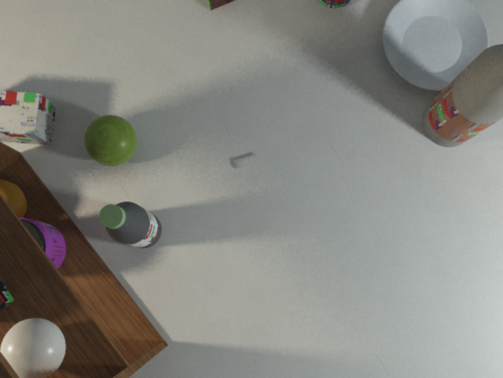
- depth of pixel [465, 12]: 1.023 m.
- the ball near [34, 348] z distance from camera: 0.622 m.
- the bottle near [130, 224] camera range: 0.811 m.
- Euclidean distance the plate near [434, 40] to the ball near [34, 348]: 0.797 m.
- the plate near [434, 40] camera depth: 1.030 m.
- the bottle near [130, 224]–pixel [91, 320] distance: 0.160 m.
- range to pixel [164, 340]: 0.959 m.
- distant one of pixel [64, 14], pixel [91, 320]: Pixel [64, 14].
